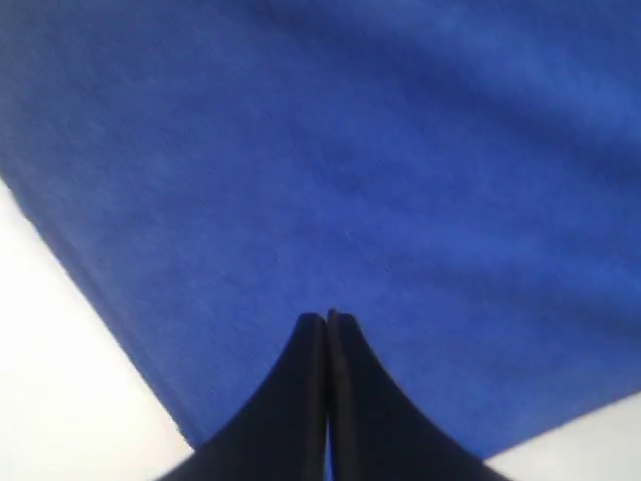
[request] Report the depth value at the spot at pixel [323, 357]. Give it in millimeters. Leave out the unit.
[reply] 94
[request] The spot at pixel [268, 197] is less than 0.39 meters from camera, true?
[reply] Yes
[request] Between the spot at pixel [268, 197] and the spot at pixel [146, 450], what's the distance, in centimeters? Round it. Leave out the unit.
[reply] 12
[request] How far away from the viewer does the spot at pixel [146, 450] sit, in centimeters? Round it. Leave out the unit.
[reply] 20
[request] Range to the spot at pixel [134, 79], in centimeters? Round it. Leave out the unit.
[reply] 15
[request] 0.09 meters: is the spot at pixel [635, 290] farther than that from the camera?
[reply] Yes
